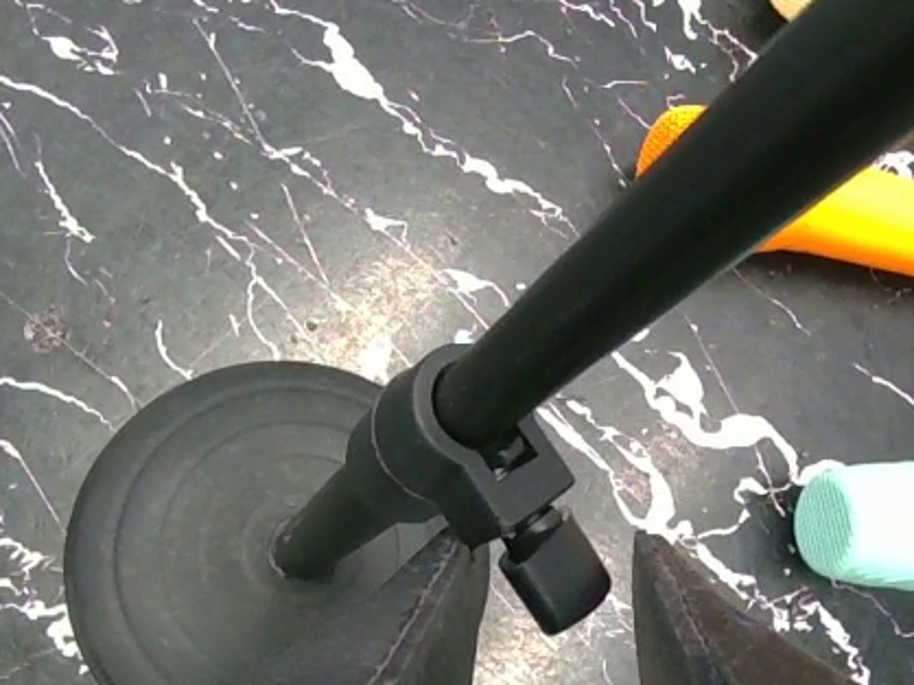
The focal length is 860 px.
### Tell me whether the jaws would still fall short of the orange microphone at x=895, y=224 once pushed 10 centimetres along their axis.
yes

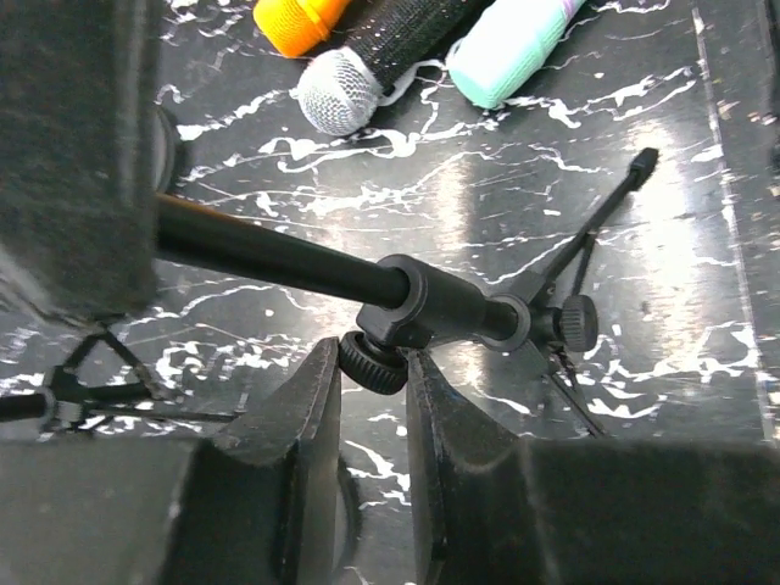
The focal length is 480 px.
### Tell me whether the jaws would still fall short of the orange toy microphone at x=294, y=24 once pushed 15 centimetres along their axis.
yes

